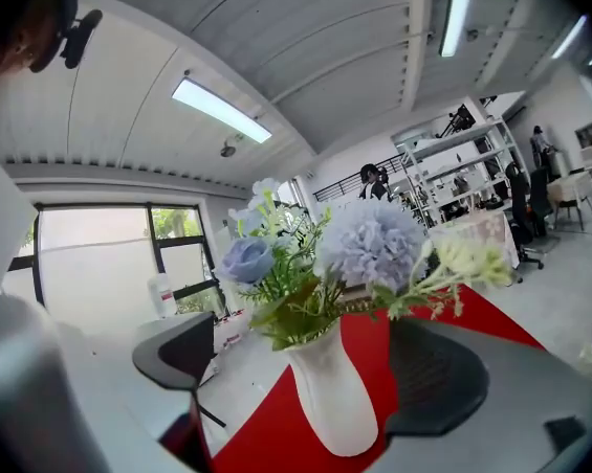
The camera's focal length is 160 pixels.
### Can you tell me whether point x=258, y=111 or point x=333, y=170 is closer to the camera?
Point x=258, y=111

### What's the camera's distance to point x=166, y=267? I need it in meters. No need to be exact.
About 2.1 metres

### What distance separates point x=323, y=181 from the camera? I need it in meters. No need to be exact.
About 8.4 metres

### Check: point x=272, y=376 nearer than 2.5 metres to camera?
Yes

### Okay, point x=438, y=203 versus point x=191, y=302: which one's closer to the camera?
Point x=438, y=203

